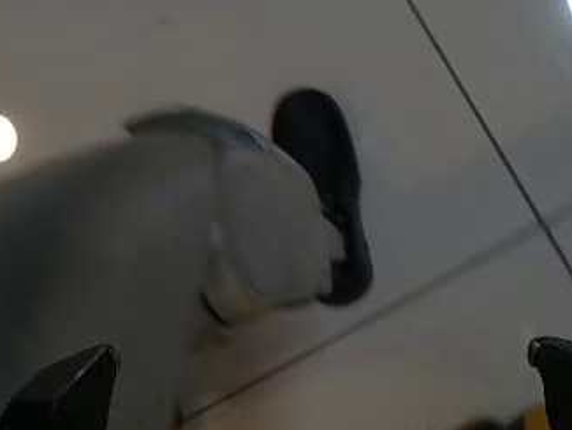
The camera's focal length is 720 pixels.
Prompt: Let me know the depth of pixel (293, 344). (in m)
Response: 0.634

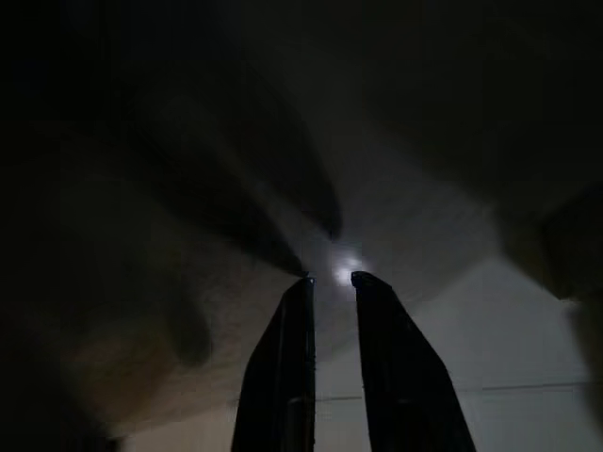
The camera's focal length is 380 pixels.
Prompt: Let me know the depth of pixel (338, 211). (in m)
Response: 0.095

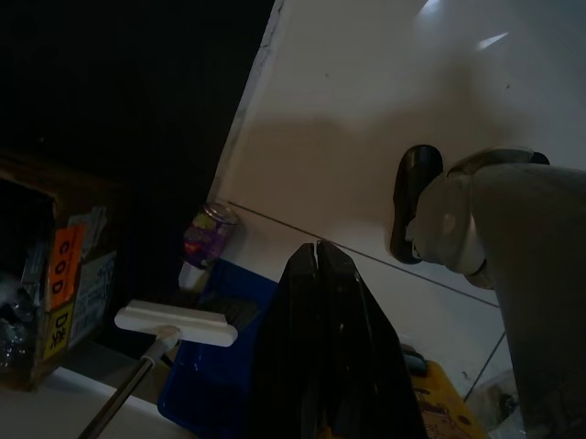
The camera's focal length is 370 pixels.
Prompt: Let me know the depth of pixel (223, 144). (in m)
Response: 0.578

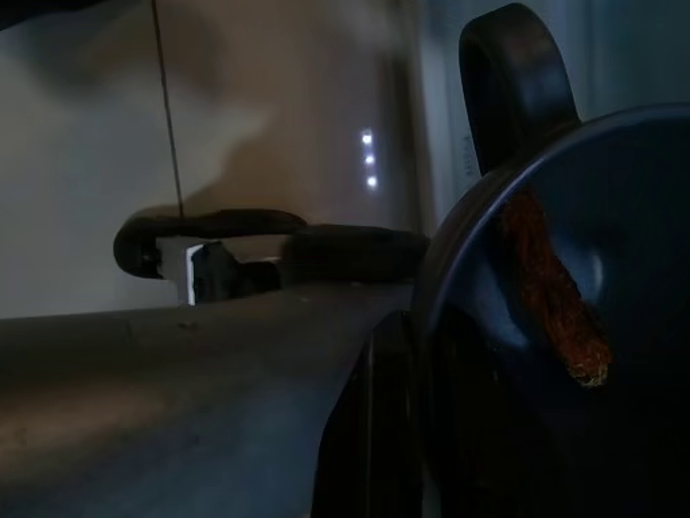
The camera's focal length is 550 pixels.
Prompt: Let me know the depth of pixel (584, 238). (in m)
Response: 0.143

